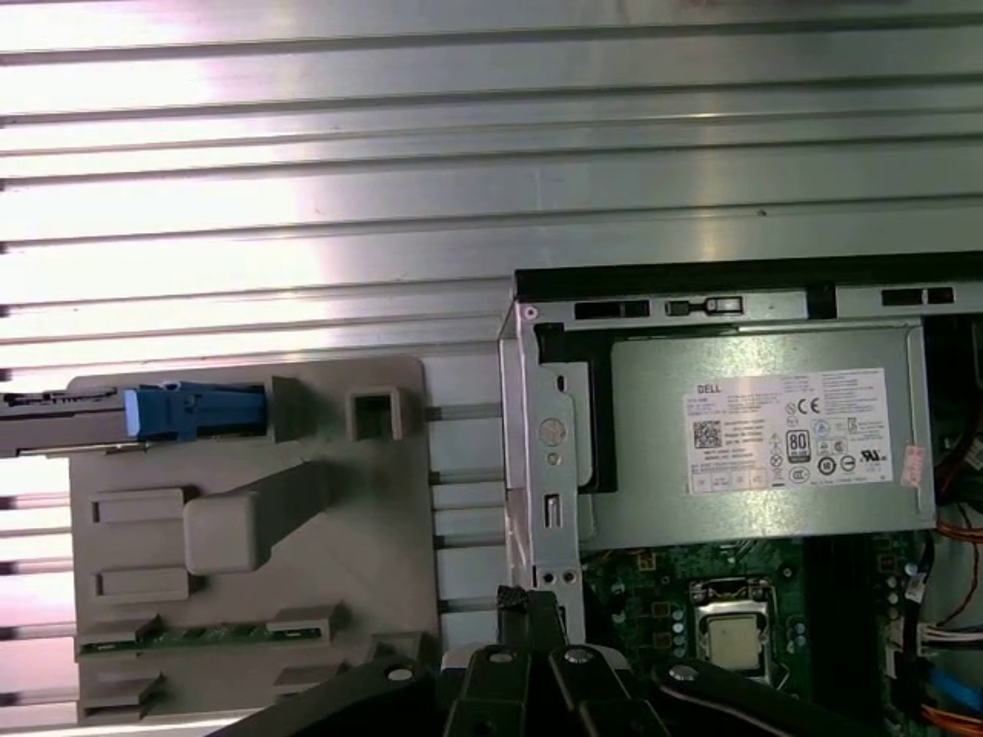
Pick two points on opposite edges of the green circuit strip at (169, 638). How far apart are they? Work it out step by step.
Actual size ≈ 13.3 cm
Edge pixels: (87, 644), (320, 629)
Apparent size = √((320 − 87)² + (644 − 629)²) = 233 px
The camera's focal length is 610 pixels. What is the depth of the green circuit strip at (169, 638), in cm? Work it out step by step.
Depth = focal length × actual size ÷ apparent size = 610 × 13.3 ÷ 233 = 34.8 cm
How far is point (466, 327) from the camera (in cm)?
38.1
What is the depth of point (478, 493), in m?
0.377
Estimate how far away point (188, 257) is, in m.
0.378
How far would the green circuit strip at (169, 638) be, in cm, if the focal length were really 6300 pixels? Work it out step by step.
Depth = focal length × actual size ÷ apparent size = 6300 × 13.3 ÷ 233 = 359.6 cm
